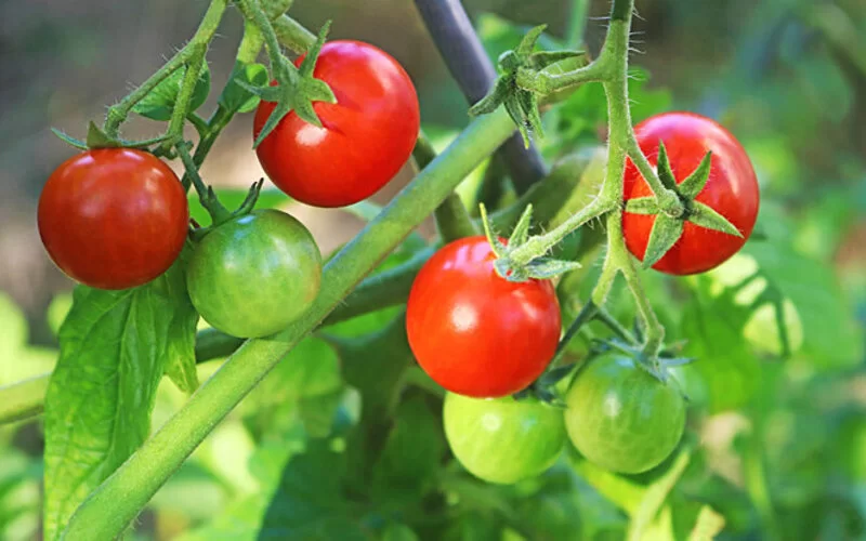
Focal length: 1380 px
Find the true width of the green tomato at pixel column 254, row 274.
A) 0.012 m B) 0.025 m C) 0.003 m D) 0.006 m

B

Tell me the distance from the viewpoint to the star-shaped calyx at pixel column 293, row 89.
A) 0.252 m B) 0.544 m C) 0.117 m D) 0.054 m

A

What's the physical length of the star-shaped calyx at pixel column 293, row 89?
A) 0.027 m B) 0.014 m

A

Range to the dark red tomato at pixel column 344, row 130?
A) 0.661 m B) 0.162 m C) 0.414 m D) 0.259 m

D

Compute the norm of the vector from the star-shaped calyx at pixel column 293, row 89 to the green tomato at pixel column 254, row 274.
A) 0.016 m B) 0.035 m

B

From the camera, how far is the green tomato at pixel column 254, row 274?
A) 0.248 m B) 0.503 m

A

